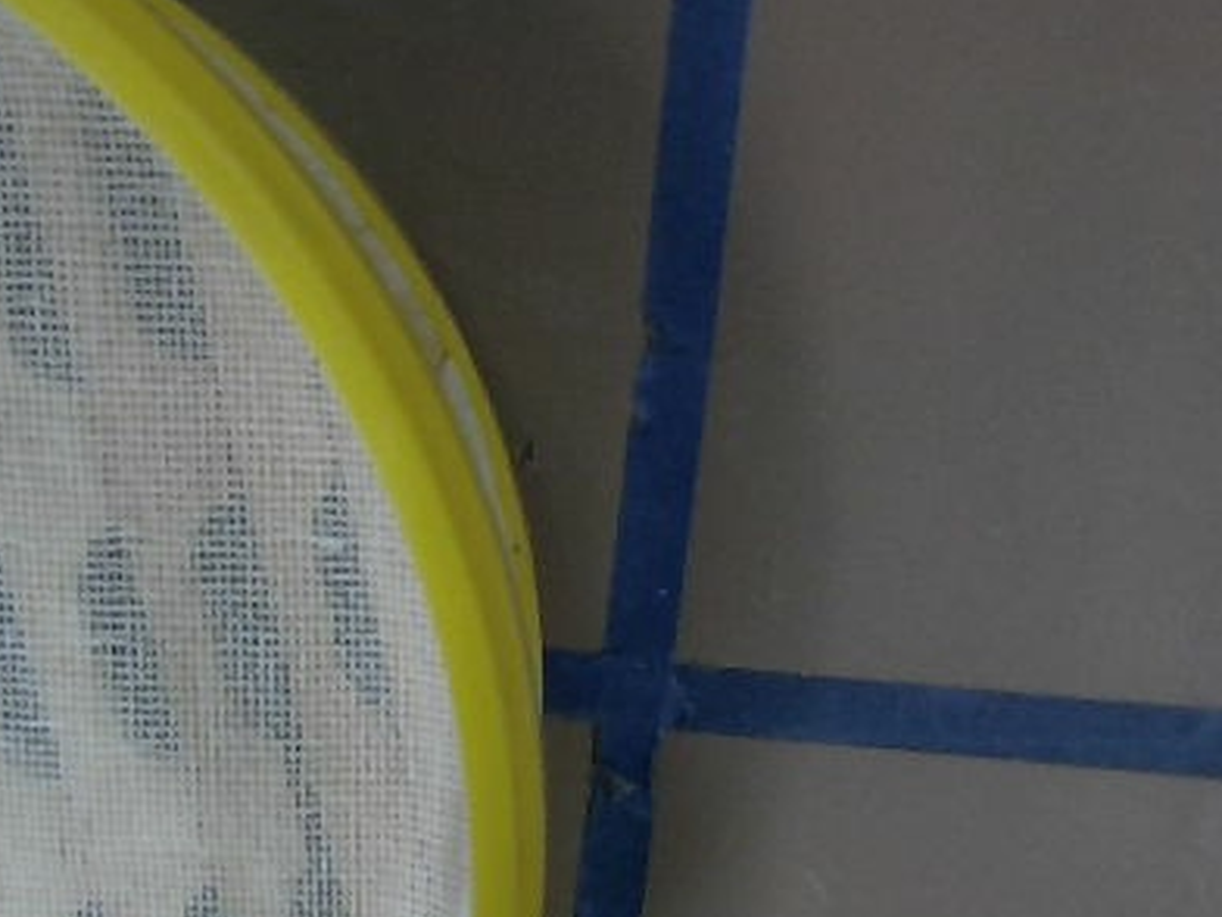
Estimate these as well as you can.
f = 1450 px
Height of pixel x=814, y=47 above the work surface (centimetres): 0
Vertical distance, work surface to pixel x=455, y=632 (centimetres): 6
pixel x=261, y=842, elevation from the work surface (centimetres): 2
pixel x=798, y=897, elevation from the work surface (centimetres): 0
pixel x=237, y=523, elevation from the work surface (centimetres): 2
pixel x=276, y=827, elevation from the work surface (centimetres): 2
